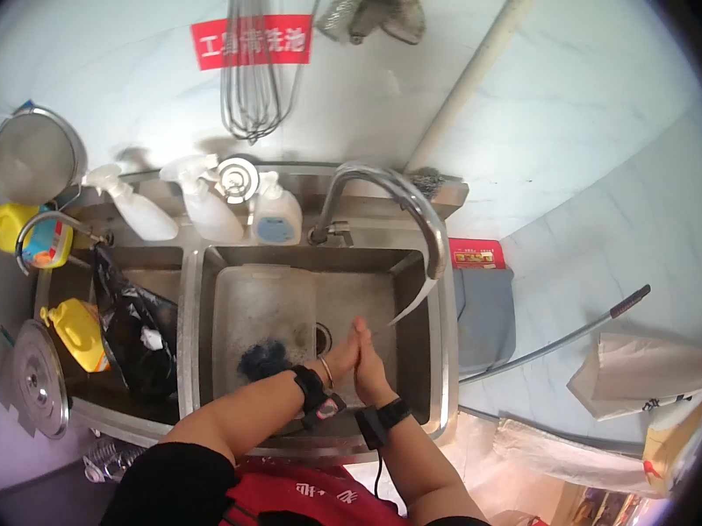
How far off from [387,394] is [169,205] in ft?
1.944

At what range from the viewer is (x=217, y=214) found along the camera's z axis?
46.5 cm

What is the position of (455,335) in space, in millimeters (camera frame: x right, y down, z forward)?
(243, 167, 577)

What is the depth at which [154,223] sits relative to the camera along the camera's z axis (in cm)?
43.6

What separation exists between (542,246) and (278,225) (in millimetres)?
878

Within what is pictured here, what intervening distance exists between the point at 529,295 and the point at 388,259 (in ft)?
1.898

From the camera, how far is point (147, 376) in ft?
1.834

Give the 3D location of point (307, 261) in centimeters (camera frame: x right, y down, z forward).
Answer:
(-11.5, -0.3, 71.3)

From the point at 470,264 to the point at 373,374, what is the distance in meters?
0.713

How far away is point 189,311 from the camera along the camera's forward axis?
0.482 m

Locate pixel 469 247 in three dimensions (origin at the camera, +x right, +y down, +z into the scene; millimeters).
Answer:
(474, -62, 1002)

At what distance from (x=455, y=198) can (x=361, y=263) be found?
32.4 cm

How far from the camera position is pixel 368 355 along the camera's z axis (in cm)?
41.7

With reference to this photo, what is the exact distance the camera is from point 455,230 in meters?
0.902

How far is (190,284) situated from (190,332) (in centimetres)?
10.2

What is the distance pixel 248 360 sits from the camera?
66.1 cm

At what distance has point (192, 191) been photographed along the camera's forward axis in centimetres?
35.8

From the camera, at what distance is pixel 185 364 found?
1.477 ft
